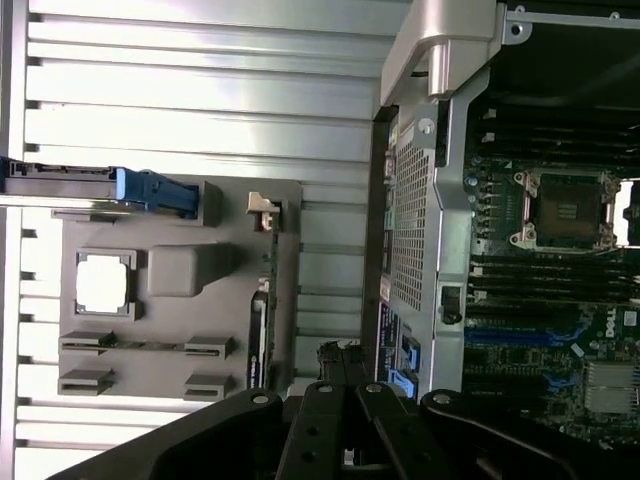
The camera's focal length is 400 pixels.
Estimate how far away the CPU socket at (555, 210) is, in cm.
36.4
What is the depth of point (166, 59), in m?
0.364
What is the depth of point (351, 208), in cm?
36.9
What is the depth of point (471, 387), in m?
0.358
